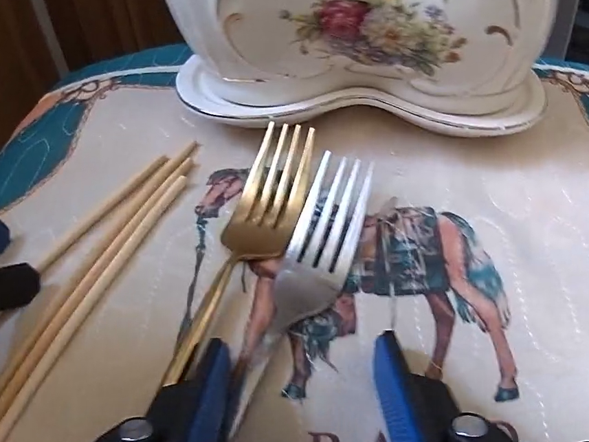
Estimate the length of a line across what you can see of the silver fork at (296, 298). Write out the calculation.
Actual size ≈ 1.9 cm
Opposite edges: (274, 290), (324, 309)
Size in the image = sqrt((324 - 274)^2 + (309 - 290)^2) = 53 px
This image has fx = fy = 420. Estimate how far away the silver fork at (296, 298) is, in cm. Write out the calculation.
Depth = focal length * actual size / size in the image = 420 * 1.9 / 53 = 15.1 cm
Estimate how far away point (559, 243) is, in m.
0.15
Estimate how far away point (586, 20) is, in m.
1.07
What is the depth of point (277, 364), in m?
0.13
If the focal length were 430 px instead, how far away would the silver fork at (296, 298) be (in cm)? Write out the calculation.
Depth = focal length * actual size / size in the image = 430 * 1.9 / 53 = 15.4 cm
